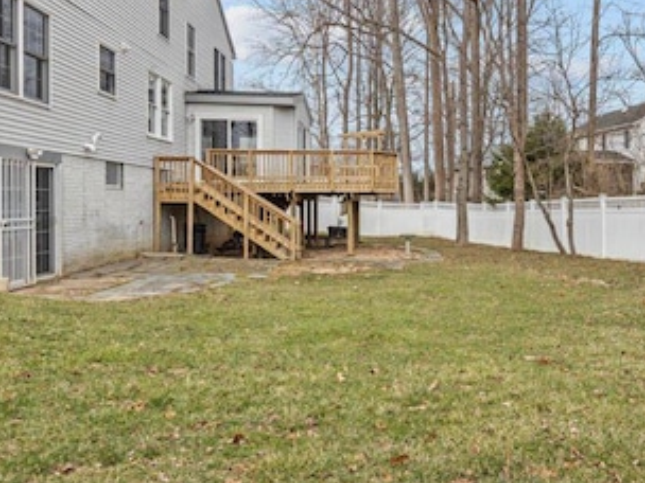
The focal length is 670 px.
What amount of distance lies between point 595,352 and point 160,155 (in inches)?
511

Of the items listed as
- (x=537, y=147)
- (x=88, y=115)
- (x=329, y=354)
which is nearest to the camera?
(x=329, y=354)

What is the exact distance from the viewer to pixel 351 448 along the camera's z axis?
3510 millimetres

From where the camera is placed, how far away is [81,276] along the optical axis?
12.0 m

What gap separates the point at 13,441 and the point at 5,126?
765cm

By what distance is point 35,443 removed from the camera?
12.5 feet

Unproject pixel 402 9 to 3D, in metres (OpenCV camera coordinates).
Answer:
(2.80, -8.13, 22.66)

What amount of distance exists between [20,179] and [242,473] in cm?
879

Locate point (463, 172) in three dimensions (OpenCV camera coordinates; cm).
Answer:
(416, -203, 1900)

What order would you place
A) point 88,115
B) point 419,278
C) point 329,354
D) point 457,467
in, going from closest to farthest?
point 457,467
point 329,354
point 419,278
point 88,115

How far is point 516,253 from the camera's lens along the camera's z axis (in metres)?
15.3

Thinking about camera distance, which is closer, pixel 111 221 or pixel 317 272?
pixel 317 272

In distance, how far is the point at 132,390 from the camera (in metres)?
4.62

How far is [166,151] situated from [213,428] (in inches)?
538

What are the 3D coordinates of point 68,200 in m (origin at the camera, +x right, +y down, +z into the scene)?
(-4.10, -0.75, 12.30)

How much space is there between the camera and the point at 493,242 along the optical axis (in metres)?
19.7

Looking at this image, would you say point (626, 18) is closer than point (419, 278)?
No

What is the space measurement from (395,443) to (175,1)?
54.7ft

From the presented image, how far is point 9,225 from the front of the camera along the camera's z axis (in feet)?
34.6

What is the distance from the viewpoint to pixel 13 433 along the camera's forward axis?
395 cm

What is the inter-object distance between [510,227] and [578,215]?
3.81 m

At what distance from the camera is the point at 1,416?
165 inches

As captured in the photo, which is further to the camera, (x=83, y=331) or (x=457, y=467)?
(x=83, y=331)
